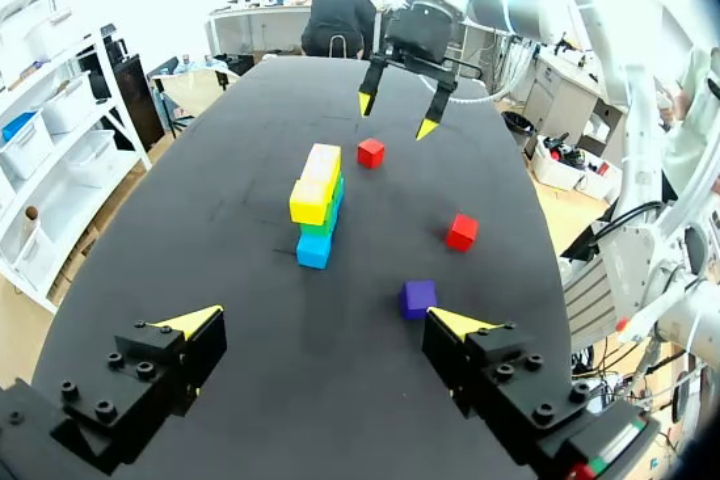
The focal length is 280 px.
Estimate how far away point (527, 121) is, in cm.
155.0
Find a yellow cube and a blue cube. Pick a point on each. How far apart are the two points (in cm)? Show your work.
Yellow cube: pixel (308, 203), depth ≈ 24.8 cm
Blue cube: pixel (315, 247), depth ≈ 28.6 cm
Difference in the image plane ≈ 4.4 cm
Depth difference = 28.6 - 24.8 = 3.8 cm
Distance = √(difference in the image plane² + depth difference²) = √(4.4² + 3.8²) = 5.8 cm
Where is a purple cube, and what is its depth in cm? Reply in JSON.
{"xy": [417, 293], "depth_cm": 25.0}
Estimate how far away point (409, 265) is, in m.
0.303
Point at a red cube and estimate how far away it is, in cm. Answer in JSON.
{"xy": [460, 236], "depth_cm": 29.7}
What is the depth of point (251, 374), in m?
0.225
